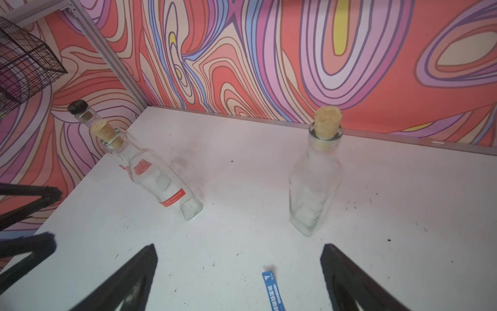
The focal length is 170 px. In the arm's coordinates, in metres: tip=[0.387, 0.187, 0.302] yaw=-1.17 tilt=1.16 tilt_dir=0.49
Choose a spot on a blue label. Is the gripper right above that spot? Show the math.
Blue label: at (271, 287)
Spot straight below the gripper: (271, 292)
Gap right in the picture ≈ 0.001 m
Gap up in the picture ≈ 0.007 m
Picture right, in the arm's axes = (cos(yaw), sin(yaw)) = (cos(-1.17), sin(-1.17)) = (0.390, -0.921)
Picture up, in the arm's axes = (-sin(yaw), cos(yaw)) = (0.921, 0.390)
Move = gap right × picture right + gap up × picture up = 0.001 × (0.390, -0.921) + 0.007 × (0.921, 0.390) = (0.007, 0.002) m
Goal = tip + move = (0.387, 0.187) + (0.007, 0.002) = (0.394, 0.189) m
Distance to move = √(0.007² + 0.002²) = 0.007 m
Lined up (within 0.02 m)? 0.007 < 0.02, so yes
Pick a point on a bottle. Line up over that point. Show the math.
Bottle: at (149, 171)
Spot straight below the gripper: (271, 292)
Gap right in the picture ≈ -0.180 m
Gap up in the picture ≈ 0.145 m
Picture right, in the arm's axes = (cos(yaw), sin(yaw)) = (cos(-1.17), sin(-1.17)) = (0.390, -0.921)
Picture up, in the arm's axes = (-sin(yaw), cos(yaw)) = (0.921, 0.390)
Move = gap right × picture right + gap up × picture up = -0.180 × (0.390, -0.921) + 0.145 × (0.921, 0.390) = (0.063, 0.222) m
Goal = tip + move = (0.387, 0.187) + (0.063, 0.222) = (0.450, 0.409) m
Distance to move = √(0.063² + 0.222²) = 0.231 m
Lined up before the move (within 0.02 m)? 0.231 ≥ 0.02, so no
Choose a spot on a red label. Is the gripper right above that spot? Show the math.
Red label: at (180, 193)
Spot straight below the gripper: (271, 292)
Gap right in the picture ≈ -0.166 m
Gap up in the picture ≈ 0.147 m
Picture right, in the arm's axes = (cos(yaw), sin(yaw)) = (cos(-1.17), sin(-1.17)) = (0.390, -0.921)
Picture up, in the arm's axes = (-sin(yaw), cos(yaw)) = (0.921, 0.390)
Move = gap right × picture right + gap up × picture up = -0.166 × (0.390, -0.921) + 0.147 × (0.921, 0.390) = (0.071, 0.210) m
Goal = tip + move = (0.387, 0.187) + (0.071, 0.210) = (0.458, 0.397) m
Distance to move = √(0.071² + 0.210²) = 0.222 m
Lined up (within 0.02 m)? 0.222 ≥ 0.02, so no
